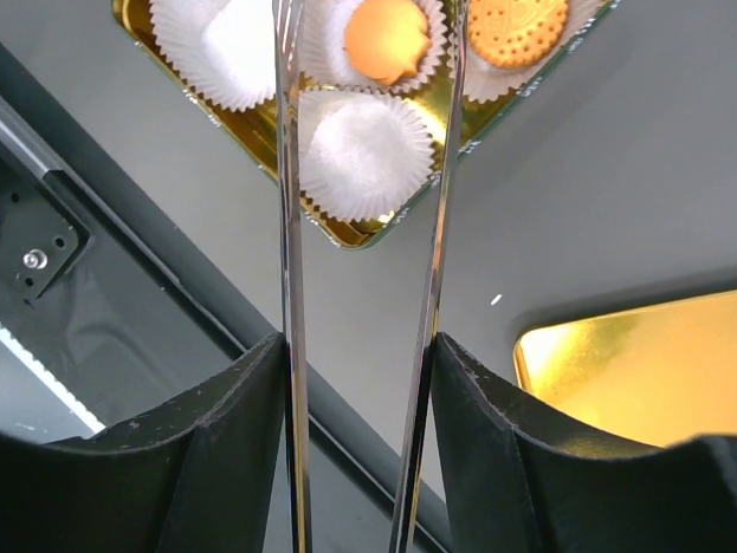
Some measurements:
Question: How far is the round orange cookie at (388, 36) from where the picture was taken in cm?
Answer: 22.2

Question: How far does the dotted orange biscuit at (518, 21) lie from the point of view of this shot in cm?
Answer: 21.9

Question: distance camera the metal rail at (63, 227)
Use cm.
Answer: 30.1

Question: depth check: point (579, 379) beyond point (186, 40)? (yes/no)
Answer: Yes.

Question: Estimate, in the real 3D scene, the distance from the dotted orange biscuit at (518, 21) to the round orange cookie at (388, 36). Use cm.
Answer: 6.2

